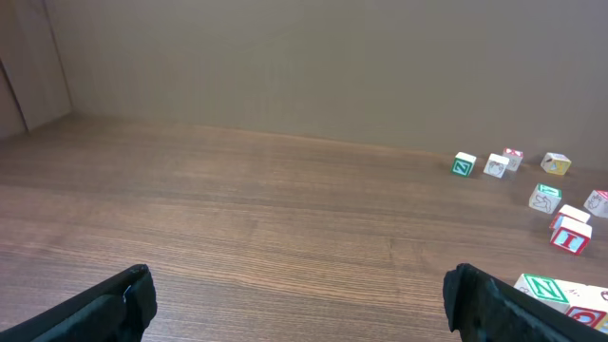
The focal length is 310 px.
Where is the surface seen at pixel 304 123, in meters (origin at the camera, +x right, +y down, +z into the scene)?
(-0.001, -0.096, 0.619)

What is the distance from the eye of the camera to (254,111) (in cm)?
61.7

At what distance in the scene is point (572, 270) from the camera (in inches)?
13.93

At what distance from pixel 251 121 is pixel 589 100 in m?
0.621

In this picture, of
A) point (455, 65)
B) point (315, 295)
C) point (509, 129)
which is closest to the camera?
point (315, 295)

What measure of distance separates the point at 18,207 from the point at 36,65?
345 mm

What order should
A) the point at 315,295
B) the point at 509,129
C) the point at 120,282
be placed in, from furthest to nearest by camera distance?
the point at 509,129 > the point at 315,295 > the point at 120,282

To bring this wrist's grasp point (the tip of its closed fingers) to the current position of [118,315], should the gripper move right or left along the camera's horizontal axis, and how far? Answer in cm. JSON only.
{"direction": "left", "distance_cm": 4.7}

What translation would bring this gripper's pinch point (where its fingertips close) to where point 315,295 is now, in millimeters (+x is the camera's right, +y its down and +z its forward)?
(11, 86, 202)

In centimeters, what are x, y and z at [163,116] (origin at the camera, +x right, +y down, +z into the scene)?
(-29.5, -11.6, 64.1)

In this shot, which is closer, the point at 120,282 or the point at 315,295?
the point at 120,282

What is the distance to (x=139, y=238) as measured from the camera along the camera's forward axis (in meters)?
0.343

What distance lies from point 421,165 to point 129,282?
54.3 cm

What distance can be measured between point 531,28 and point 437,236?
39.1 centimetres

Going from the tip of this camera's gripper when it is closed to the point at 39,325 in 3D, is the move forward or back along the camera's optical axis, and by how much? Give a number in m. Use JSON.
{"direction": "back", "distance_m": 0.036}

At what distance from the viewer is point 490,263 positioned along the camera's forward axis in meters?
0.353

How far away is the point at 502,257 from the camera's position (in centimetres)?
36.4

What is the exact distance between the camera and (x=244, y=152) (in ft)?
1.802

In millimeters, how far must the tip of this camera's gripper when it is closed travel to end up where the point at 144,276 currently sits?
47

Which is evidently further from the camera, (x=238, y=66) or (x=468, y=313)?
(x=238, y=66)

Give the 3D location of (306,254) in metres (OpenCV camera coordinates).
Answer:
(0.001, 0.092, 0.345)

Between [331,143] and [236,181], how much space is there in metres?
0.227

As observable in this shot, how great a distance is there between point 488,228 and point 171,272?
39.6 centimetres

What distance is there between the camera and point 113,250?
32.6cm

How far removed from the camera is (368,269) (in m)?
0.332

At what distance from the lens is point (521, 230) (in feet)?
1.357
